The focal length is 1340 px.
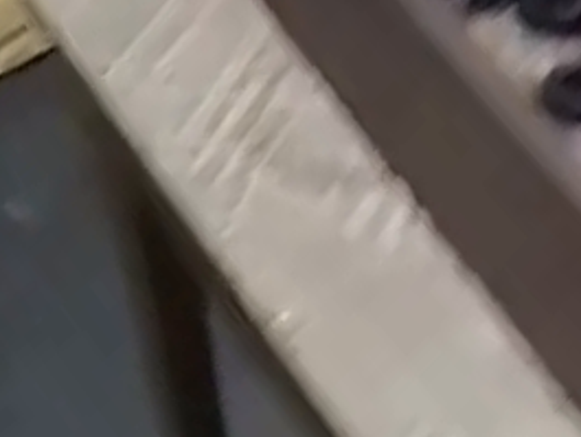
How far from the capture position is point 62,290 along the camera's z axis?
151.9 centimetres

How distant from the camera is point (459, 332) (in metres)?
0.351

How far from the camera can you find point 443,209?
0.382 meters

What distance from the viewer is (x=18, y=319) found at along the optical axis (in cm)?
152.8

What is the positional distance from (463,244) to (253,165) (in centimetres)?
6.7

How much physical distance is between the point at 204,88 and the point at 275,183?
46 millimetres

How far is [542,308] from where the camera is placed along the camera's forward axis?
353 mm

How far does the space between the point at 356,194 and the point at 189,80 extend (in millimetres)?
71

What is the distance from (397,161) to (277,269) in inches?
2.17

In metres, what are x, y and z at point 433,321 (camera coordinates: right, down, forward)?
(0.037, 0.027, 0.353)

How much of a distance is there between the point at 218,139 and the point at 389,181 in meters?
0.053

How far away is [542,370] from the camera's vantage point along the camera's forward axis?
0.343 m

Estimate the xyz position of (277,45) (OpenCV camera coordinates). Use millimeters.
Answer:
(-4, -55, 430)

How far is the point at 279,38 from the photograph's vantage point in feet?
1.426

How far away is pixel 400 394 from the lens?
0.337 metres

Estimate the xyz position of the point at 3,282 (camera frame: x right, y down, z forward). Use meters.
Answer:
(-0.336, 0.074, 1.544)

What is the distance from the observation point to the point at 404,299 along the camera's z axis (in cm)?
35.8
